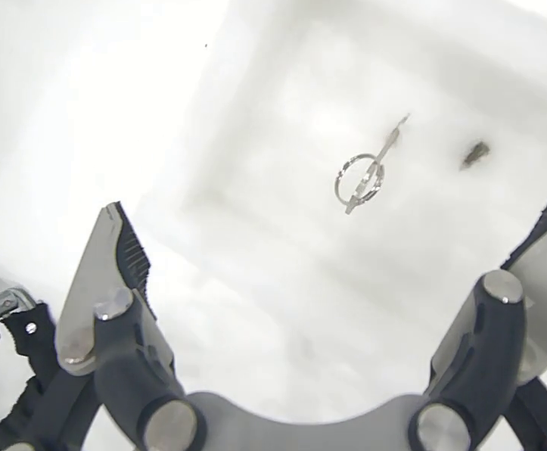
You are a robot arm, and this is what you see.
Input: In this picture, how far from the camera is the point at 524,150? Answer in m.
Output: 0.143 m
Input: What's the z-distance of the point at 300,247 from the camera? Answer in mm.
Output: 200 mm
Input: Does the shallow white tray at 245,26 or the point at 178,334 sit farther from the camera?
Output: the point at 178,334
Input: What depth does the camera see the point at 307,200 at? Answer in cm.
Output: 19.0 cm
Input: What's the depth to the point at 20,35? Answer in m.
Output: 0.236 m
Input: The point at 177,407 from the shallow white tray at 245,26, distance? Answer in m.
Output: 0.176 m
